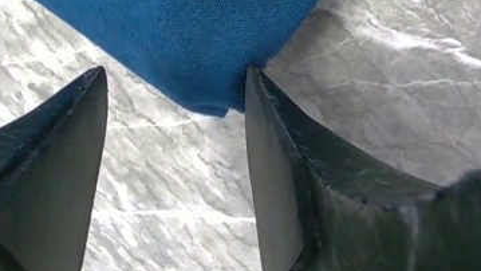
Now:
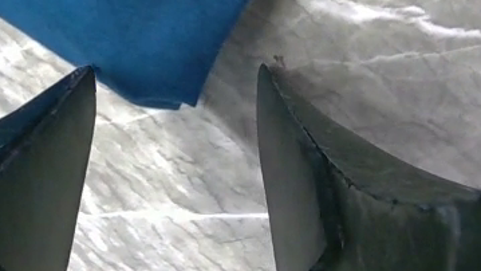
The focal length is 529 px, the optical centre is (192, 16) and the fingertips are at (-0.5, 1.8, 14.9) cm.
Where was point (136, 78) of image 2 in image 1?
[191, 85]
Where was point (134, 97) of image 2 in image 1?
[186, 102]
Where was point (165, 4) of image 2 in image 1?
[227, 21]
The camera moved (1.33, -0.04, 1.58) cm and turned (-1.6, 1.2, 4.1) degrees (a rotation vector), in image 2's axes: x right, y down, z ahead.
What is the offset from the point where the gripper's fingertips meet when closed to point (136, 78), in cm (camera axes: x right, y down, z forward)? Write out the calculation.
Match in image 1: (191, 85)
Lens distortion: small
Without the rotation = (191, 85) rotated by (1.6, -1.2, -4.1) degrees = (184, 70)
Shift in x = 184 - 136 = 48 px
Pixels from centre = 184 - 192 = -8 px
Depth = (focal length × move right - pixels from centre × move ahead) / shift = (529 × 1.33 - (-8) × 1.58) / 48 = (703.57 - (-12.64)) / 48 = 716.21 / 48 = 14.9 cm
Right of the camera = (x - centre x) × depth / focal length = (136 - 192) × 14.9 / 529 = -1.6 cm
Down from the camera = (y - centre y) × depth / focal length = (78 - 16) × 14.9 / 529 = 1.7 cm
Offset = (right, down, depth) - fingertips = (-1.6, 1.7, 14.9) - (-0.5, 1.8, 14.9) = (-1.1, -0.1, 0.0) cm
Would closing now pinch that exact spot? yes
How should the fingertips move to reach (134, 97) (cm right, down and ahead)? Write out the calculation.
Match in image 1: (186, 102)
Lens distortion: small
Without the rotation = (186, 102) rotated by (1.6, -1.2, -4.1) degrees = (181, 88)
Shift in x = 181 - 134 = 47 px
Pixels from centre = 181 - 192 = -11 px
Depth = (focal length × move right - pixels from centre × move ahead) / shift = (529 × 1.33 - (-11) × 1.58) / 47 = (703.57 - (-17.38)) / 47 = 720.95 / 47 = 15.3 cm
Right of the camera = (x - centre x) × depth / focal length = (134 - 192) × 15.3 / 529 = -1.7 cm
Down from the camera = (y - centre y) × depth / focal length = (97 - 16) × 15.3 / 529 = 2.3 cm
Offset = (right, down, depth) - fingertips = (-1.7, 2.3, 15.3) - (-0.5, 1.8, 14.9) = (-1.2, 0.5, 0.4) cm
Would closing now pinch that exact spot? yes
